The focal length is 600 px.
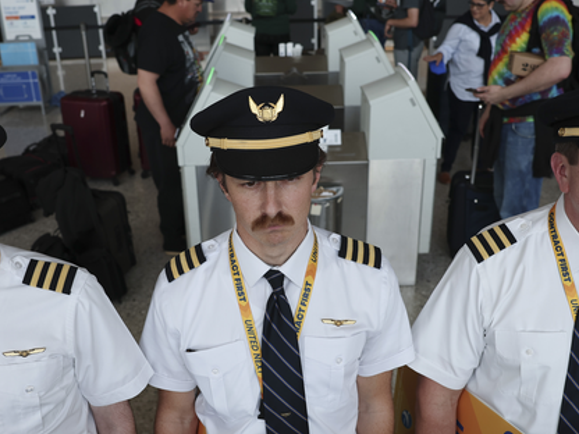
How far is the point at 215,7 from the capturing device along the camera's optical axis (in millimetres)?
13412

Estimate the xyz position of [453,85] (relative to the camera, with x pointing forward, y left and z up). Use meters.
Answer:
(4.88, -1.31, 1.05)

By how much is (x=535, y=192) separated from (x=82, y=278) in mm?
2719

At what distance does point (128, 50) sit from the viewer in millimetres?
4579

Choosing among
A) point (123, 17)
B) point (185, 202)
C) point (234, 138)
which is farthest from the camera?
point (123, 17)

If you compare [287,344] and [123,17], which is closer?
[287,344]

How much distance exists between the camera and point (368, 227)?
3412mm

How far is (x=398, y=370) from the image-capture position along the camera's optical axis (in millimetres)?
1605

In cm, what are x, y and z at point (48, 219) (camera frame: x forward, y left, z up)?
(451, 184, -2)

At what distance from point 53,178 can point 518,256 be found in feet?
9.35

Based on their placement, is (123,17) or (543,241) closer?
(543,241)

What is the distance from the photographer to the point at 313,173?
50.5 inches

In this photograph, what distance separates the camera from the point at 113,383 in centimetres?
129

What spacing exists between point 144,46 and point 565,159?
2.83 metres

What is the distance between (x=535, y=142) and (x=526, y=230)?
6.37ft

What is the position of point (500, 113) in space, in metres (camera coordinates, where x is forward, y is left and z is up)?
(3.26, -1.13, 0.55)

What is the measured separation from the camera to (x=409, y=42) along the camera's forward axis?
21.1 feet

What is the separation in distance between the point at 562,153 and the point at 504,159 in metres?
2.05

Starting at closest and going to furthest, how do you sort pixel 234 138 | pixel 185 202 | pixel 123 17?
pixel 234 138, pixel 185 202, pixel 123 17

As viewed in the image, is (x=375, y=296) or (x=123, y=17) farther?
(x=123, y=17)

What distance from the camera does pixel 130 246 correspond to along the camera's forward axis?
375 centimetres

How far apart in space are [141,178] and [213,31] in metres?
7.75

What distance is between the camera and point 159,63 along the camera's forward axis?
3.61 meters
